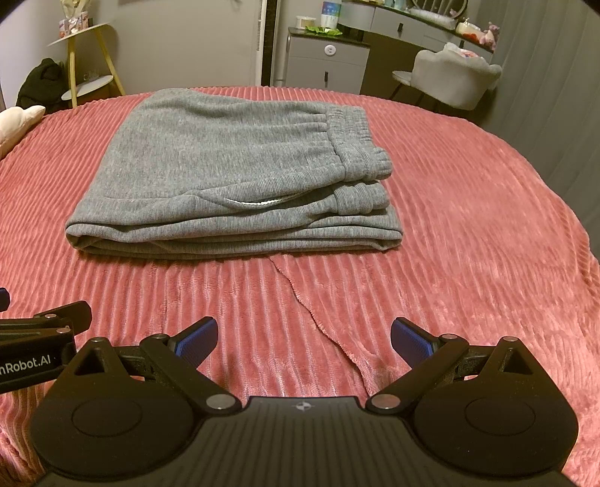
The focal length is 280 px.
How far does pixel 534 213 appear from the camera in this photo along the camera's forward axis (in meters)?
0.369

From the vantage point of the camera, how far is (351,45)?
1.104 metres

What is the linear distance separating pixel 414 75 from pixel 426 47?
0.220 meters

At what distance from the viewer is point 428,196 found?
325mm

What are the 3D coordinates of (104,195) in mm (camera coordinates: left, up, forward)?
(187, 58, 209)

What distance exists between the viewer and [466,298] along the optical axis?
0.250 m

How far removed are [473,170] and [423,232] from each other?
0.218 metres

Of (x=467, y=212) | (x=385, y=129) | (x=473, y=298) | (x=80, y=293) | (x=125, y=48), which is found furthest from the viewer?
(x=125, y=48)

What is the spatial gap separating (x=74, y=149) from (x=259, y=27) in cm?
134.4

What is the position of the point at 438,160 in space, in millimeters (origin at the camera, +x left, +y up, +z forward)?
(-203, 150, 380)

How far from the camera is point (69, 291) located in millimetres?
198

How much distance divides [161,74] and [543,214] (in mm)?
2152

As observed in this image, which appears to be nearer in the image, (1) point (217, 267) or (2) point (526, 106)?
(1) point (217, 267)

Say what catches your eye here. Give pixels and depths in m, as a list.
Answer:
- gathered elastic waistband (353, 139): 0.277 m
- bedspread (315, 318): 0.217 m

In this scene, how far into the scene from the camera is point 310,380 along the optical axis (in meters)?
0.189

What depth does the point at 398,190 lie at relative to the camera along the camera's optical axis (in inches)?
12.75

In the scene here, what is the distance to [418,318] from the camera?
0.229 metres

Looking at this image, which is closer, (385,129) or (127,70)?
(385,129)
